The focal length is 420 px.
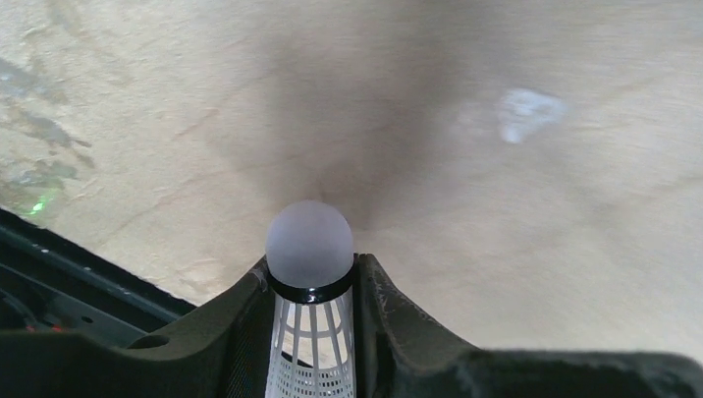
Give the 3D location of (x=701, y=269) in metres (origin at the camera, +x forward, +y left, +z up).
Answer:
(0.149, -0.123, -0.025)

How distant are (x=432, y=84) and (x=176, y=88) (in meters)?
0.074

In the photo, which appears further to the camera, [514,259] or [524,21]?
[514,259]

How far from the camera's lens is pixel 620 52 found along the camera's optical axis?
10.0 cm

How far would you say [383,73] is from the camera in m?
0.112

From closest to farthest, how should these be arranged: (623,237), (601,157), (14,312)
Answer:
(601,157) → (623,237) → (14,312)

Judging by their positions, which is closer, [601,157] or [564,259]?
[601,157]

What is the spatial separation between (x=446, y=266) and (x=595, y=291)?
2.32 inches

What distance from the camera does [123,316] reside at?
214 mm

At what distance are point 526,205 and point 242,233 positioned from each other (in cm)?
10.6

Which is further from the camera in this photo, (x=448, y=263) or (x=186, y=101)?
(x=448, y=263)

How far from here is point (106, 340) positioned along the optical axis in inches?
8.88

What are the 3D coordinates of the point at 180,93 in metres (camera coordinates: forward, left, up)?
(0.125, 0.051, 0.031)

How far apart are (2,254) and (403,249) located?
7.12 inches

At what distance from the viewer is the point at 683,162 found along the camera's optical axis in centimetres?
12.0

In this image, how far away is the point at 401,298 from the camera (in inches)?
4.25

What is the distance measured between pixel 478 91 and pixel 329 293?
69mm

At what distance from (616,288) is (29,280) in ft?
0.832

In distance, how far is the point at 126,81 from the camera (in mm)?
124

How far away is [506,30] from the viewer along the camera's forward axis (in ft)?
0.329

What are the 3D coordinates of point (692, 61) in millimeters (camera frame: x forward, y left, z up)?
(100, -81, 33)

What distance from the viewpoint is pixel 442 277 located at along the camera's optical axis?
0.561 ft

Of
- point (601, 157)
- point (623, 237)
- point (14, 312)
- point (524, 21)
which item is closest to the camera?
point (524, 21)
